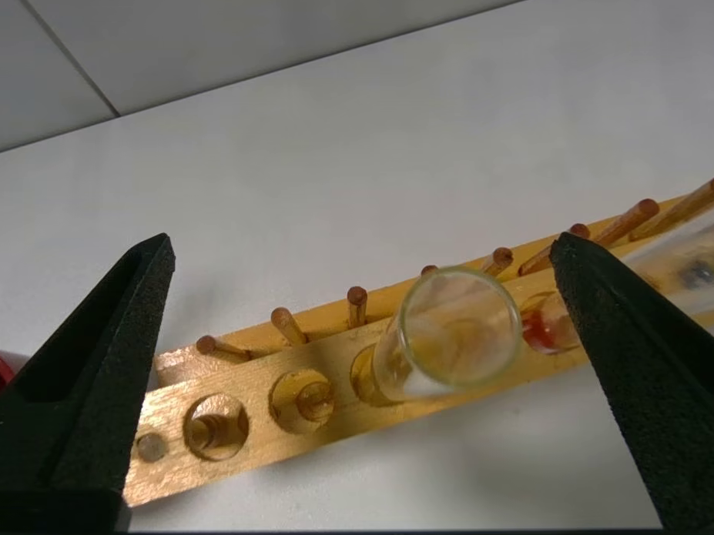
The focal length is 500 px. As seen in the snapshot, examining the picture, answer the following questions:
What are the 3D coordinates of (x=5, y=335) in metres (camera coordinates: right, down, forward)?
(-0.197, 0.038, 0.265)

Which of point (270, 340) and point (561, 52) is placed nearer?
point (270, 340)

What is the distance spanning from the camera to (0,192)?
292mm

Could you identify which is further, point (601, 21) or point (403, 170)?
point (601, 21)

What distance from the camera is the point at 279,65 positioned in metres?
0.309

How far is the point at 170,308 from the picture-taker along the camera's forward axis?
0.268 m

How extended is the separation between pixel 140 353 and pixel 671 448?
3.78 inches

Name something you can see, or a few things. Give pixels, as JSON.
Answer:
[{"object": "yellow tube", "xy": [457, 329]}]

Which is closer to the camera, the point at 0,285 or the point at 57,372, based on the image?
the point at 57,372

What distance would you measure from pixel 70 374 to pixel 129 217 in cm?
23.0

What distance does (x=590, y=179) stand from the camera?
286mm

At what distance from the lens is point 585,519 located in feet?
0.772

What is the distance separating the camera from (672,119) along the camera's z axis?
0.971ft

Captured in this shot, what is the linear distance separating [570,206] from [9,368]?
10.85 inches

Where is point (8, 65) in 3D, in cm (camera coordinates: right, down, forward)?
(-18.0, -10.4, 24.3)

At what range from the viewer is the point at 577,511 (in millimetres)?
236

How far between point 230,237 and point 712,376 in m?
0.239

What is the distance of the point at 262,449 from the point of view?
16.3 centimetres
